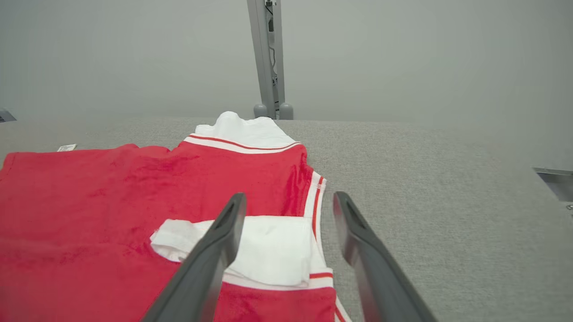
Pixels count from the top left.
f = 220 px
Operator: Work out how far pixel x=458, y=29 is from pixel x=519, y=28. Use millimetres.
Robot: ~123 mm.
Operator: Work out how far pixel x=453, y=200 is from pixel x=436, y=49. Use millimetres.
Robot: ~411 mm.
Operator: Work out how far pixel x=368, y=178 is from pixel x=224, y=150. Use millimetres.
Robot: ~184 mm.
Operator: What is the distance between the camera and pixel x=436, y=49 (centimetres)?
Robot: ~48.2 cm.
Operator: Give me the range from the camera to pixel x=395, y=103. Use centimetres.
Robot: ~58.9 cm.
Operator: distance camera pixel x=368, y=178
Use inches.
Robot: ~10.4 in.
